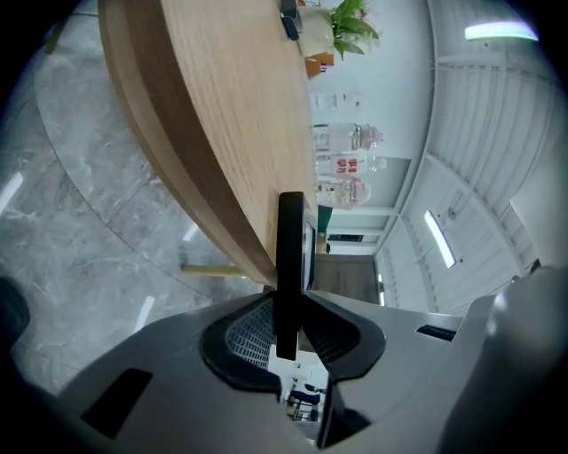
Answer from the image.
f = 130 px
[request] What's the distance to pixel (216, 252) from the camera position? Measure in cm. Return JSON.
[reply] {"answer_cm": 58.4}
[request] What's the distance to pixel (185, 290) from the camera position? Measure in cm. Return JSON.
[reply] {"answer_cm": 41.7}
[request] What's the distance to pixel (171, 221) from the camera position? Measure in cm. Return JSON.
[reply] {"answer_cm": 38.5}
